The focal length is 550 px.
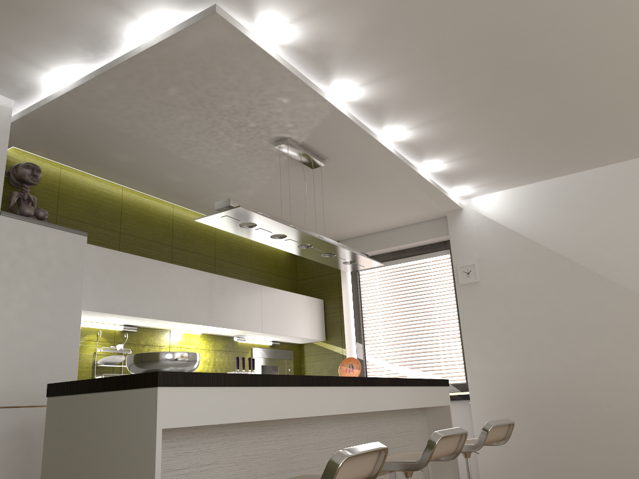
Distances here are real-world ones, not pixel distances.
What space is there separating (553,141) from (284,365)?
326cm

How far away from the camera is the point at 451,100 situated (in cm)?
343

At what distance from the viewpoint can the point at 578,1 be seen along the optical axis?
2620mm

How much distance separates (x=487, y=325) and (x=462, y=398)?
0.67m

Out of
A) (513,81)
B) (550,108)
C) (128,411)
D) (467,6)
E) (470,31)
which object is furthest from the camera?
(550,108)

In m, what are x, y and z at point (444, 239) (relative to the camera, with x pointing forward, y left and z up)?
(5.42, -1.23, 0.00)

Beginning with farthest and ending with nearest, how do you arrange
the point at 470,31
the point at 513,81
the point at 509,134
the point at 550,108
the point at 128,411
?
the point at 509,134 → the point at 550,108 → the point at 513,81 → the point at 470,31 → the point at 128,411

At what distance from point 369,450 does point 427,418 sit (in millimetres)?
2747

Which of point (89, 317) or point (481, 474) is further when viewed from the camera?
point (481, 474)

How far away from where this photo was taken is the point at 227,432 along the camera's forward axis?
248 cm

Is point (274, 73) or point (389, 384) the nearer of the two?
point (274, 73)

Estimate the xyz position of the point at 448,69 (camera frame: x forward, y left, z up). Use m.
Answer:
(3.10, -0.72, 0.95)

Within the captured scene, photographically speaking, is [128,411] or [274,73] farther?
[274,73]

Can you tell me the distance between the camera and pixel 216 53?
8.89 feet

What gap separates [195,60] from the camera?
2760 millimetres

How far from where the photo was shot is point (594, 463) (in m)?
4.14

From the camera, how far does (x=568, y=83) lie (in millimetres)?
3307

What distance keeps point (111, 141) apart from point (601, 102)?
3148 mm

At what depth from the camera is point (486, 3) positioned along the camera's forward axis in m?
2.60

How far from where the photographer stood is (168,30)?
2588mm

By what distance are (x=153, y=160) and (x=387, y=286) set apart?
285 cm

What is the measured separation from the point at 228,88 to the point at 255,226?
30.4 inches

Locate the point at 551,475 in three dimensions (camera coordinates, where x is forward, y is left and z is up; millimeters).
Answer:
(4281, -1793, -1827)
